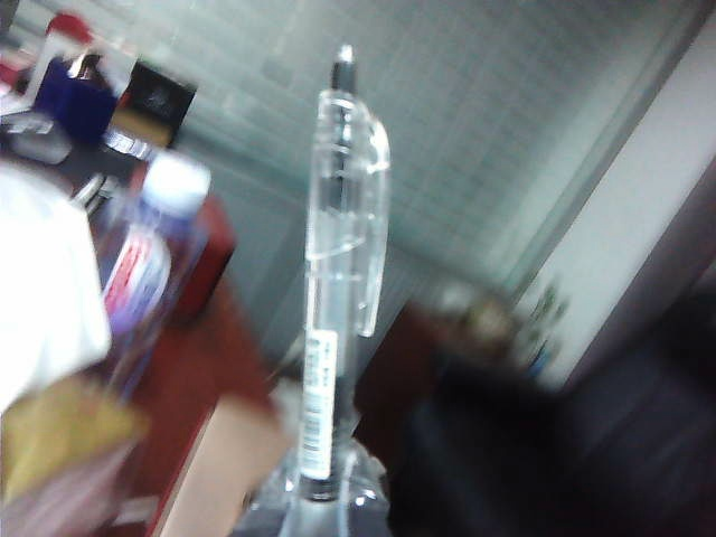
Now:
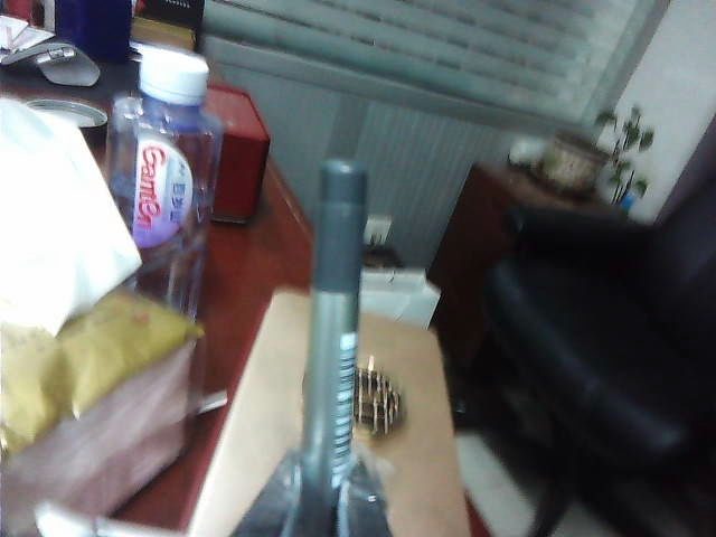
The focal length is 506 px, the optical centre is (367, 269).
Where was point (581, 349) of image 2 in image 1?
[487, 505]
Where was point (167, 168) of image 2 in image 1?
[145, 269]
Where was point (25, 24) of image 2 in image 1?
[6, 91]
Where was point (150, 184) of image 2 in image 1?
[124, 279]
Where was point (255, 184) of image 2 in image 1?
[208, 289]
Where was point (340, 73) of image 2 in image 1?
[298, 199]
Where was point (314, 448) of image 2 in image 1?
moved
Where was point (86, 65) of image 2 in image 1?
[58, 144]
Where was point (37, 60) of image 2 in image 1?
[8, 130]
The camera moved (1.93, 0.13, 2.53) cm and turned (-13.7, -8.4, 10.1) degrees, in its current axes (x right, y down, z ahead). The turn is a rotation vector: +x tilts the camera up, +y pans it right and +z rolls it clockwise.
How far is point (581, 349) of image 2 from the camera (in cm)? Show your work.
Match in image 1: (487, 505)
Lens distortion: small
Corrected for the turn = (487, 505) rotated by (13.7, 8.4, -10.1) degrees = (586, 349)
Disparity in x = 586 - 581 = 5 px, too small to triangulate
Estimated depth ≈ 94.7 cm
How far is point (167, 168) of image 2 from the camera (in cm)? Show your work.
Match in image 1: (145, 269)
Lens distortion: small
Corrected for the turn = (145, 269) rotated by (13.7, 8.4, -10.1) degrees = (218, 181)
Disparity in x = 218 - 167 = 51 px
Pixels from centre = 218 - 367 = -149 px
Depth = (focal length × move right - pixels from centre × move ahead) / disparity = (506 × 1.93 - (-149) × 2.53) / 51 = (976.58 - (-376.97)) / 51 = 1353.55 / 51 = 26.5 cm
